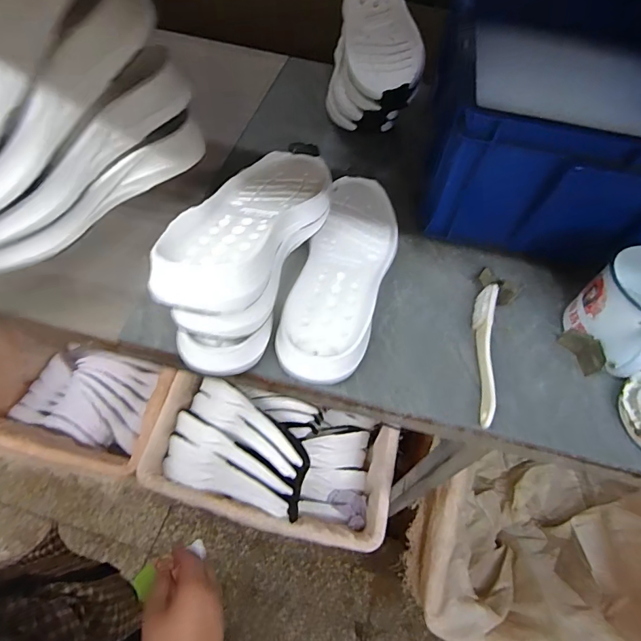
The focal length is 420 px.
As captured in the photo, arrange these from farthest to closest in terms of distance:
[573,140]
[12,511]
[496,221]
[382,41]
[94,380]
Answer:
[12,511]
[94,380]
[382,41]
[496,221]
[573,140]

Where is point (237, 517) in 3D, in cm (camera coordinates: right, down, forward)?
(-14.8, 35.4, 74.8)

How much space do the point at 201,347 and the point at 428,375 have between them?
0.227m

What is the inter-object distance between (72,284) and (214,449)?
16.93 inches

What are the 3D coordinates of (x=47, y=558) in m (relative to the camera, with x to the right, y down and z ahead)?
(-0.433, 0.378, 0.661)

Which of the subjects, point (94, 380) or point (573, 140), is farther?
point (94, 380)

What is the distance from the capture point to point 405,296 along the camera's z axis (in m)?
0.484

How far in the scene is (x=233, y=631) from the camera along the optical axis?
41.52 inches

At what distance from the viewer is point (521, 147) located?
0.419 metres

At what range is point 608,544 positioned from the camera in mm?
858

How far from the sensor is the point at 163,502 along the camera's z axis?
121.0 centimetres

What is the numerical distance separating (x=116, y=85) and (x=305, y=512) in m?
0.762

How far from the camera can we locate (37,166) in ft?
1.083

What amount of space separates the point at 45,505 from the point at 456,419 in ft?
4.179

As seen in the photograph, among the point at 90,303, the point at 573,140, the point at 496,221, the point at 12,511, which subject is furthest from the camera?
the point at 12,511

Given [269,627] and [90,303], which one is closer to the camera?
[90,303]

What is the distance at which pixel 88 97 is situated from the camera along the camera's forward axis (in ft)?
1.155

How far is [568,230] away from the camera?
47.4 cm

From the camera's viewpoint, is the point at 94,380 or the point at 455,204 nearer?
the point at 455,204

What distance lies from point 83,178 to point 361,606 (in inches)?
46.94

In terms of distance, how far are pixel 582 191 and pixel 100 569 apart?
0.860m

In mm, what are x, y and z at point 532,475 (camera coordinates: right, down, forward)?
(510, 373, 1000)

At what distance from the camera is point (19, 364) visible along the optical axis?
1.011 meters
